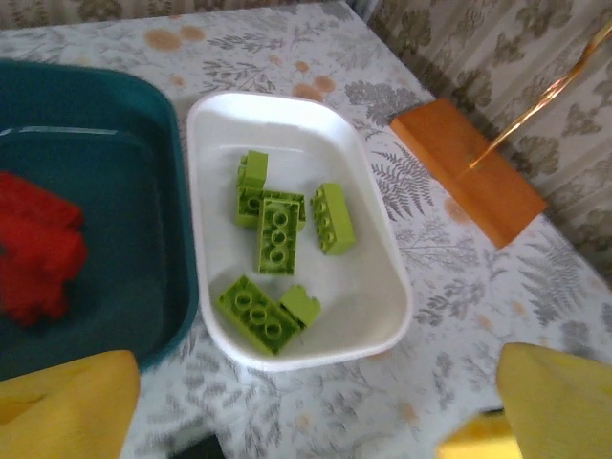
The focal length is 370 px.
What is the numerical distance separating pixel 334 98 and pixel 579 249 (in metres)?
0.428

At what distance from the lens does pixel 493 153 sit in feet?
1.705

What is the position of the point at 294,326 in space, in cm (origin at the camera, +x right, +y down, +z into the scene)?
(-1.2, 7.6, 29.3)

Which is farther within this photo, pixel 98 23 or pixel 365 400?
pixel 98 23

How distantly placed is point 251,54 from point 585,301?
1.720ft

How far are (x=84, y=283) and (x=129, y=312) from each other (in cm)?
4.0

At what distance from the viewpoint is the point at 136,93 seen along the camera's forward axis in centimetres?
31.3

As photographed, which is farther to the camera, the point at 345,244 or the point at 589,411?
the point at 345,244

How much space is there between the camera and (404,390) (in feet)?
1.063

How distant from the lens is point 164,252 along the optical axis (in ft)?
1.004

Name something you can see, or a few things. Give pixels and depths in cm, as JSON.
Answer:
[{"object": "teal tub", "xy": [115, 239], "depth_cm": 30.0}, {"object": "white tub", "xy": [368, 277], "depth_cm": 34.3}]

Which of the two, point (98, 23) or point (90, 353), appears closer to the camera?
point (90, 353)

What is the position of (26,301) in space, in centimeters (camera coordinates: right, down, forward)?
(-17.8, 4.5, 23.1)

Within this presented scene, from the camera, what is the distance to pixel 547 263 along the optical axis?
0.470 m

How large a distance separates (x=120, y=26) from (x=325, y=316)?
0.396m

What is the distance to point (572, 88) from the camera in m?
0.485

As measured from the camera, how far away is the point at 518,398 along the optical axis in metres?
0.085

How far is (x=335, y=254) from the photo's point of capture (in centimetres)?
36.4
